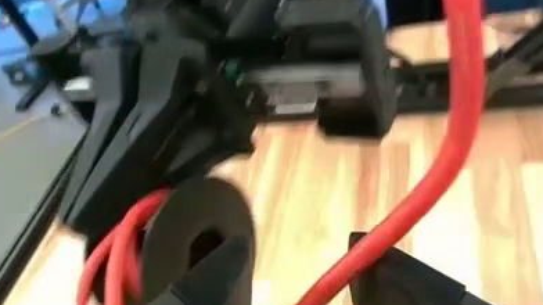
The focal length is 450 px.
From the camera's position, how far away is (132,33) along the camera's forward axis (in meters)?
0.191

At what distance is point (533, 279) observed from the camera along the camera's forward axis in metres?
0.353

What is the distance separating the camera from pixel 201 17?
18.9 centimetres

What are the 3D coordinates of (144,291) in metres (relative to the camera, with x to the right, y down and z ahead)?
(-0.043, 0.048, 0.149)

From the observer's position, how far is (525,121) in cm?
46.8

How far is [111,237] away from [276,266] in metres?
0.285

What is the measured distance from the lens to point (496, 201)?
0.411 meters

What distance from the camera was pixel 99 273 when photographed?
15.8cm

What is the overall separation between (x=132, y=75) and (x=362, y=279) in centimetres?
13.1

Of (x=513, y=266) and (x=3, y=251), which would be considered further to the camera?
(x=3, y=251)

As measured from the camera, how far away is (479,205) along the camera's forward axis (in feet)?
1.354

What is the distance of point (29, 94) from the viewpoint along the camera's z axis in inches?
107.59

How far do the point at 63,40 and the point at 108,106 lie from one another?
2.65 inches

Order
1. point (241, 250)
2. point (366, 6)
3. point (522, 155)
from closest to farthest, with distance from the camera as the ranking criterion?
1. point (241, 250)
2. point (366, 6)
3. point (522, 155)

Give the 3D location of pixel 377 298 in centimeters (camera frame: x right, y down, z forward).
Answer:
(2.0, 2.8, 8.4)

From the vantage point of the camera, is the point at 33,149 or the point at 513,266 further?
the point at 33,149

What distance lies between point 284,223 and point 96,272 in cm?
31.2

